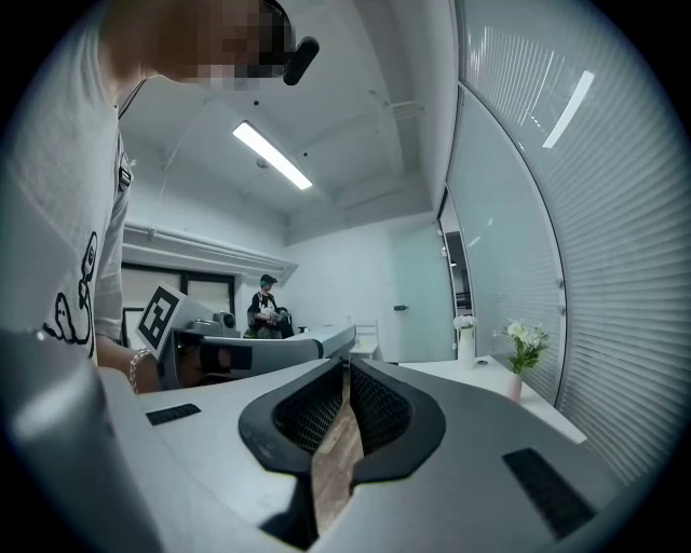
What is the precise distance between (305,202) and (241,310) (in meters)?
2.55

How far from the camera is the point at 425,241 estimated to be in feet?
8.07

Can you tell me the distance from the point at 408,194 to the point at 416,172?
0.55 meters

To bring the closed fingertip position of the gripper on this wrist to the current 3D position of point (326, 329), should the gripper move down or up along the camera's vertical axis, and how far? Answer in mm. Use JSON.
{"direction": "down", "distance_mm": 793}

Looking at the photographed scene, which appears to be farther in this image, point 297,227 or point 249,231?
point 297,227

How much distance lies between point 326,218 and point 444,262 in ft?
7.76

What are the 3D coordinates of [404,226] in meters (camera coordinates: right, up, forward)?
(0.984, 0.861, 2.623)

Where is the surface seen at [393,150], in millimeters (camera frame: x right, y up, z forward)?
(731, 1962, 2113)

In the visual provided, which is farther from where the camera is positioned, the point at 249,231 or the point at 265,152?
the point at 249,231

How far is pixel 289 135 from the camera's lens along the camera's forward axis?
1.80 m

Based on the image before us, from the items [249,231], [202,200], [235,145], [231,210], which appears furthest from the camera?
[249,231]

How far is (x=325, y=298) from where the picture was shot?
3.05 meters

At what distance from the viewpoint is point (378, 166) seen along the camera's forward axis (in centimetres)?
265.4

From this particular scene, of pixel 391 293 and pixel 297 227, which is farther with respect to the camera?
pixel 297 227

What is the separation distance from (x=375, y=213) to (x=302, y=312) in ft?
7.84

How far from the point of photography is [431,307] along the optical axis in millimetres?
2340

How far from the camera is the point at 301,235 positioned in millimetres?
3447

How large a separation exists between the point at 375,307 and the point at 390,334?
51.1 centimetres

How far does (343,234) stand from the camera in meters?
3.05

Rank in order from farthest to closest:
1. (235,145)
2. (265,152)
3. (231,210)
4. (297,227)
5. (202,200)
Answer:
(297,227) > (231,210) > (202,200) > (235,145) > (265,152)

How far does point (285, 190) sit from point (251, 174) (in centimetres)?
73.1

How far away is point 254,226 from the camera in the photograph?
2.87m

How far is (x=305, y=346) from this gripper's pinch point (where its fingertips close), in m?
0.04

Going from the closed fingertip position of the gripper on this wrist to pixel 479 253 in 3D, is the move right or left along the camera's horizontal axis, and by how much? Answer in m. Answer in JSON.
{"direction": "right", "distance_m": 1.082}

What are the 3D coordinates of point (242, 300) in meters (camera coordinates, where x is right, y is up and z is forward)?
(-1.842, -0.425, 2.591)

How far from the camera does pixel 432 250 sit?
2.41m

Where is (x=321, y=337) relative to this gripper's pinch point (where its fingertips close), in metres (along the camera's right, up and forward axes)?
(-0.310, -0.710, 1.857)
